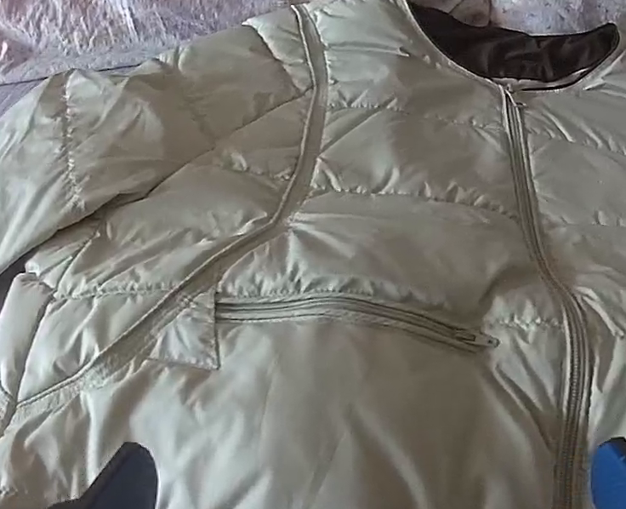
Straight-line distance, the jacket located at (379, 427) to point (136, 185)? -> A string stretched from the jacket located at (379, 427) to point (136, 185) would measure 20.7 cm.
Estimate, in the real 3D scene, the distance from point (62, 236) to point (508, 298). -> The 3D distance between point (62, 236) and point (508, 298) comes to 25.6 cm.
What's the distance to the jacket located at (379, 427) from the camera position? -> The depth at the jacket located at (379, 427) is 18.6 cm.
